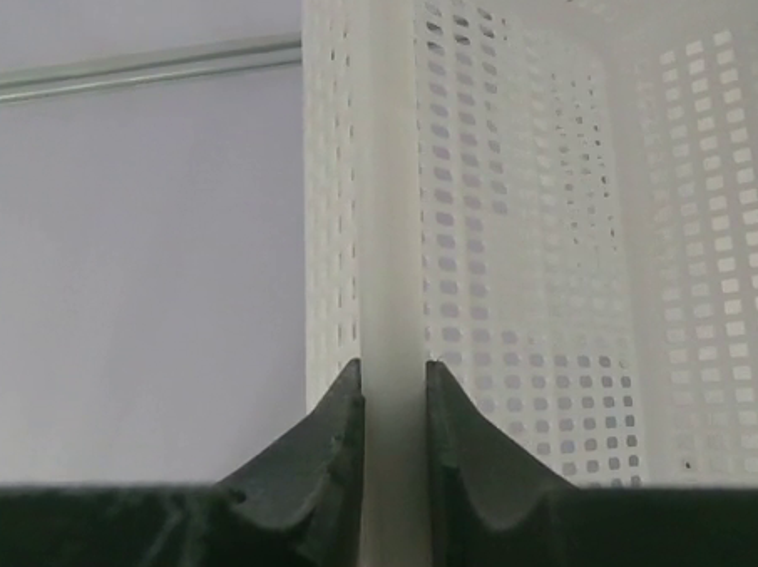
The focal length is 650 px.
fingertips to the perforated whitish tub @ x=661, y=298 along approach axis: 103 mm
the perforated whitish tub @ x=661, y=298 L-R distance from jaws: 115 mm to the right
